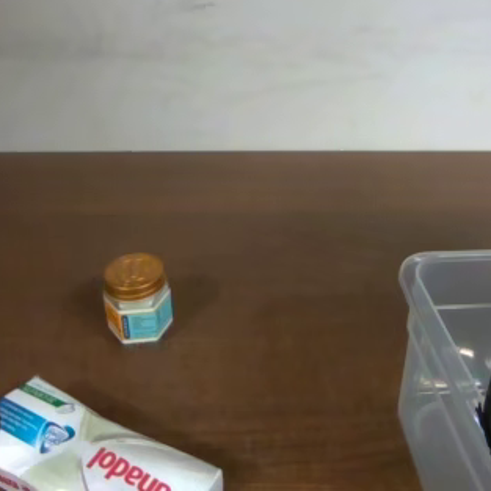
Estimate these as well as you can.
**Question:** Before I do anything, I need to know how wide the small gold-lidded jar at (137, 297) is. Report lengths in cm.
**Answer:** about 4.3 centimeters

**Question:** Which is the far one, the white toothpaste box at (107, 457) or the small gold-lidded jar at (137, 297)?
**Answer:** the small gold-lidded jar

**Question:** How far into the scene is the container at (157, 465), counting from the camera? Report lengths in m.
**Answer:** about 0.235 meters

